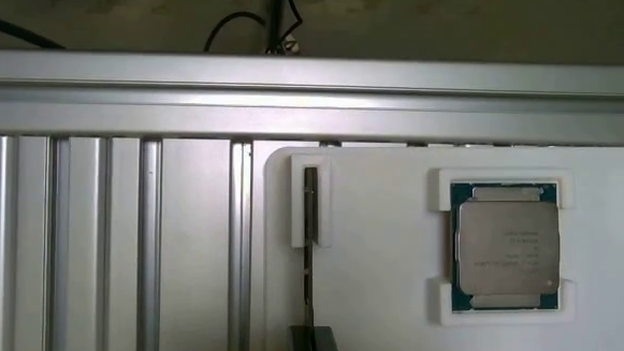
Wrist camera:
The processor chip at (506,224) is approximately 1.7 inches in width.
